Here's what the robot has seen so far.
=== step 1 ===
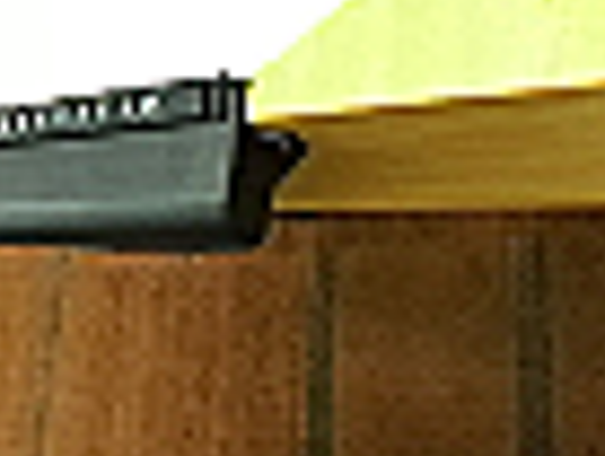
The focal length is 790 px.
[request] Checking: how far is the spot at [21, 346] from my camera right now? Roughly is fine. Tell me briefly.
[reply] Roughly 1.57m from the viewpoint.
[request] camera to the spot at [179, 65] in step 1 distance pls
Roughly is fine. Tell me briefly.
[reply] I'd say 0.42m.
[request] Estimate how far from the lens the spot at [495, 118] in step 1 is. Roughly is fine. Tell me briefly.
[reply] Its depth is about 0.31m.
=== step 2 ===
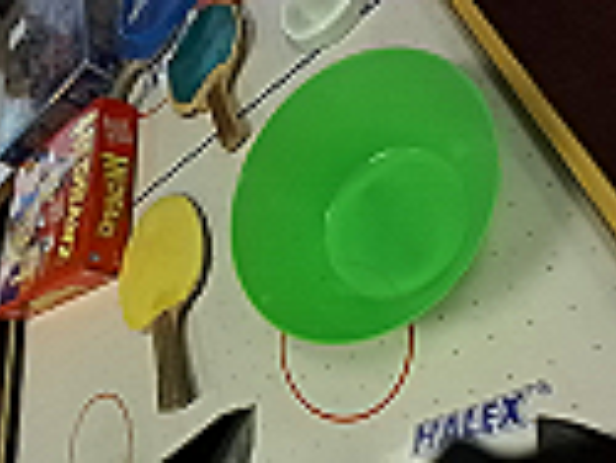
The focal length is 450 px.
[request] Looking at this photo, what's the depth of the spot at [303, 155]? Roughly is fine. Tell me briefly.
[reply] Roughly 0.37m from the viewpoint.
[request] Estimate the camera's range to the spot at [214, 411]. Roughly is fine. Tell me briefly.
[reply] Approximately 0.42m.
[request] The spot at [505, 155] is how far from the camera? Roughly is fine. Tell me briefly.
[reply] Approximately 0.30m.
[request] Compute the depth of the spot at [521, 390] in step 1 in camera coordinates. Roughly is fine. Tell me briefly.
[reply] The depth is 1.02m.
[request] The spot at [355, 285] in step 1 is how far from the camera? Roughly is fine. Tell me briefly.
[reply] It's about 1.19m away.
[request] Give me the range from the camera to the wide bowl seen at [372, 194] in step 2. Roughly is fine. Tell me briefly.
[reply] Somewhere near 0.37m.
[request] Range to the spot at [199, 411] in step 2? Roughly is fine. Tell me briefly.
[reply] It's 0.43m away.
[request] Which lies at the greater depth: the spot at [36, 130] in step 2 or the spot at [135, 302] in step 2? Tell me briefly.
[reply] It's the spot at [36, 130] in step 2.
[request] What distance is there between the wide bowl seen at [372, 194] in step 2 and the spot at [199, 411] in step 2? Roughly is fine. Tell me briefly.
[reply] roughly 0.26m
